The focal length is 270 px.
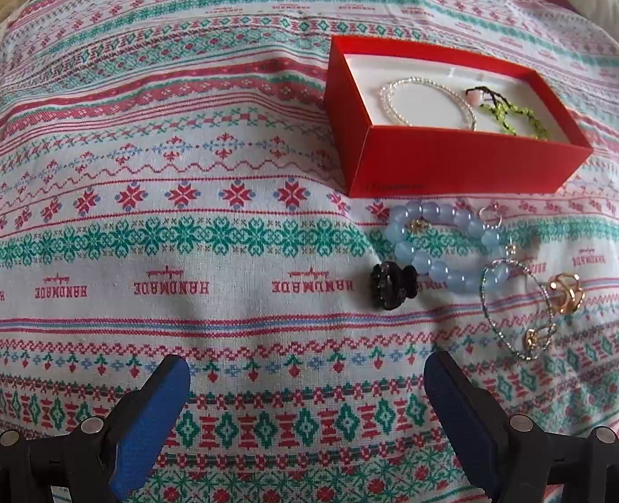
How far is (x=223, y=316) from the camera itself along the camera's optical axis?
12.7 cm

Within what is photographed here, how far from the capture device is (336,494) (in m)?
0.097

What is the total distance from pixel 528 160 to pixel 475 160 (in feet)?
0.123

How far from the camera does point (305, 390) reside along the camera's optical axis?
117mm

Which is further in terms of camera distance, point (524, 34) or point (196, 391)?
point (524, 34)

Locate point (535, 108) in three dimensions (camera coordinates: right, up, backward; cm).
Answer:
(15.5, 10.0, -16.6)

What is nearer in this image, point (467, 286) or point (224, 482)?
point (224, 482)

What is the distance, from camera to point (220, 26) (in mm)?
194

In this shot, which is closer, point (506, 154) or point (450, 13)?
point (506, 154)

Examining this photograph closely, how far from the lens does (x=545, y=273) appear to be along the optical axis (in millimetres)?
148

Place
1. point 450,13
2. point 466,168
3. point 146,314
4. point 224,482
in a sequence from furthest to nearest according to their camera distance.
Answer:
point 450,13
point 466,168
point 146,314
point 224,482

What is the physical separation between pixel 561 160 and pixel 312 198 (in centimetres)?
15.2

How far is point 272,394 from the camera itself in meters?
0.116

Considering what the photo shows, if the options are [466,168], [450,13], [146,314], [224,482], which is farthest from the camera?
[450,13]

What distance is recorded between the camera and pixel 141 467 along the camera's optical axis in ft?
0.212

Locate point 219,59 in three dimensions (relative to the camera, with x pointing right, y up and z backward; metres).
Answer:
(-0.062, 0.134, -0.191)

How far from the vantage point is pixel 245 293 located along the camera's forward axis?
0.430ft

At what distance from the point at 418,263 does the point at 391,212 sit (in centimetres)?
2.9

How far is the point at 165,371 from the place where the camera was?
9.0 centimetres

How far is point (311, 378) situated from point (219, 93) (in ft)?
0.527

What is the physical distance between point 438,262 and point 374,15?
24.2 centimetres

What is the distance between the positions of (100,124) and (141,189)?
7.5cm

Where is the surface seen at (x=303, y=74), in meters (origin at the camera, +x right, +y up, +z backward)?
(-0.004, 0.117, -0.191)
